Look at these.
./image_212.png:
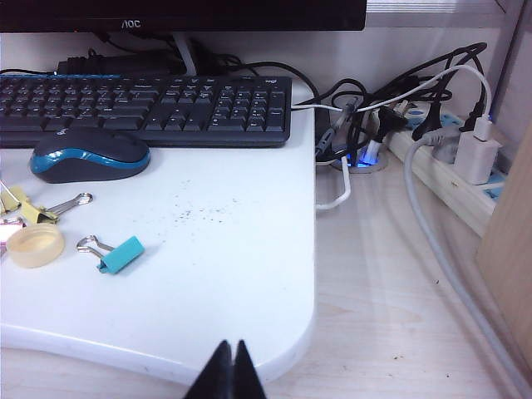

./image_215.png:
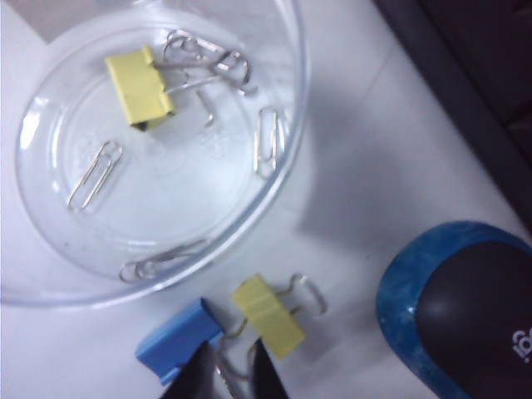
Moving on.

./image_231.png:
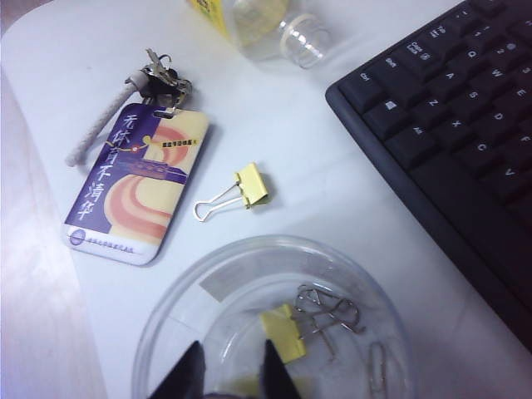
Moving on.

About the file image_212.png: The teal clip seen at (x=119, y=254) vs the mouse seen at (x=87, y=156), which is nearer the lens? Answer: the teal clip
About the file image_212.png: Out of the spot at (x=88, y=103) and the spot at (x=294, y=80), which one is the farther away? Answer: the spot at (x=294, y=80)
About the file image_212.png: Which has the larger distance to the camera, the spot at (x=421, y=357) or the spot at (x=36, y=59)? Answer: the spot at (x=36, y=59)
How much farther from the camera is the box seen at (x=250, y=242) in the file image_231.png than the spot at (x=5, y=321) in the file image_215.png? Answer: 9.3 centimeters
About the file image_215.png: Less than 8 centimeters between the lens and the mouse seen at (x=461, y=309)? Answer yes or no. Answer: no
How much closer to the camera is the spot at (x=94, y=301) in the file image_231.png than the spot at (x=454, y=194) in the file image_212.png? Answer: 15.1 centimeters
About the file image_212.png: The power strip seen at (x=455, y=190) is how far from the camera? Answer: 37.2 centimeters
